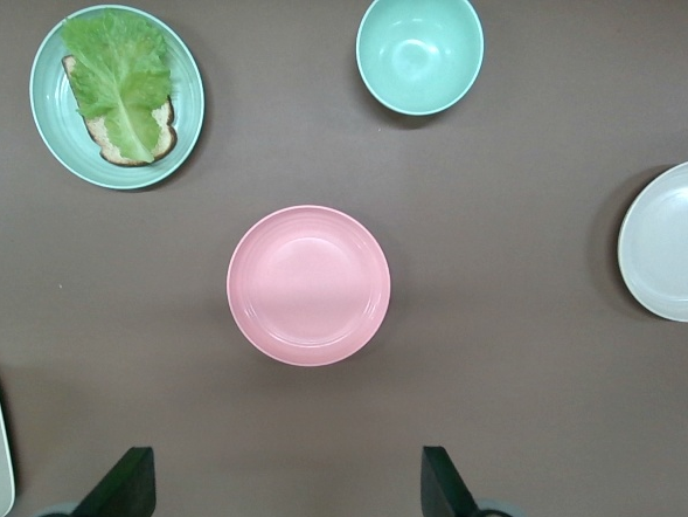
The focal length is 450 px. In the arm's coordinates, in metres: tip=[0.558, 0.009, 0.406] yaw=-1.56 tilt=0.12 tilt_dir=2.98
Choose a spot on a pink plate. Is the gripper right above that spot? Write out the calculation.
Pink plate: pixel (307, 283)
Where the gripper would land: (315, 269)
Error right in the image ≈ -0.010 m
Error up in the image ≈ -0.017 m
Image right, in the arm's axes = (cos(yaw), sin(yaw)) = (cos(-1.56), sin(-1.56)) = (0.011, -1.000)
Image up, in the arm's axes = (-sin(yaw), cos(yaw)) = (1.000, 0.011)
Move = error right * image right + error up * image up = -0.010 * (0.011, -1.000) + (-0.017) * (1.000, 0.011) = (-0.017, 0.010) m
New position = tip + move = (0.558, 0.009) + (-0.017, 0.010) = (0.541, 0.019) m
Length of the move = sqrt((-0.017)^2 + 0.010^2) = 0.01972 m
Lined up (within 0.02 m)? 0.01972 < 0.02, so yes
